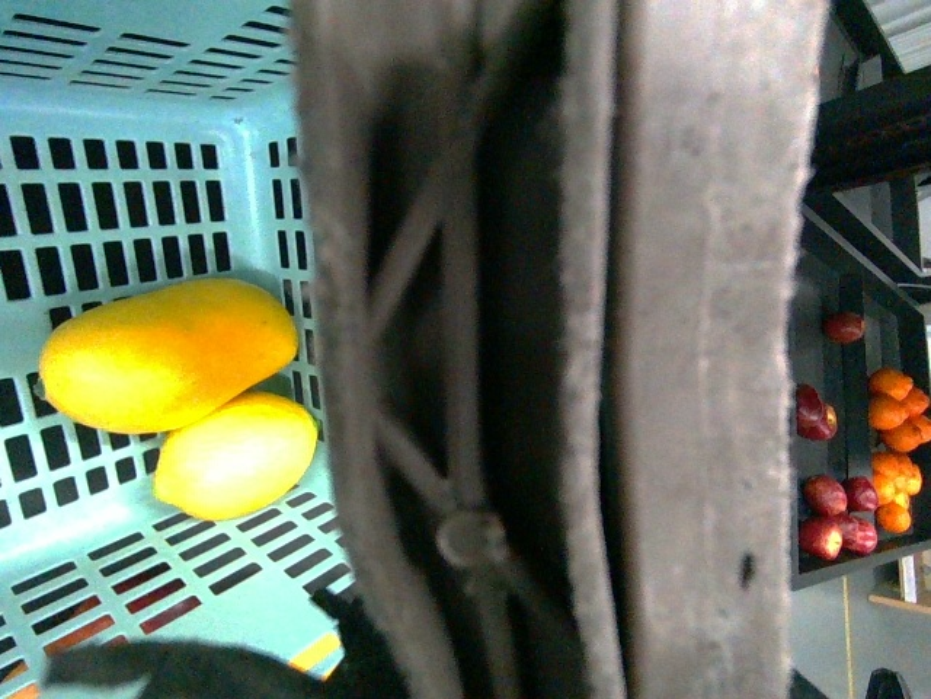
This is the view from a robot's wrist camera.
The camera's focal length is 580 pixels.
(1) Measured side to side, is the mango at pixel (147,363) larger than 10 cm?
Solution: No
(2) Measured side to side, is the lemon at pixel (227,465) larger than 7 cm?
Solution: No
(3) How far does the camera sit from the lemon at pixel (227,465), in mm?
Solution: 279 mm
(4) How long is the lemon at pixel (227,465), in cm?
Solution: 8.2 cm
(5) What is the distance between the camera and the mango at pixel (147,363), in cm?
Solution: 24.5 cm
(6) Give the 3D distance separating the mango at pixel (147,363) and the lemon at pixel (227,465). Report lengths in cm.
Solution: 6.3 cm
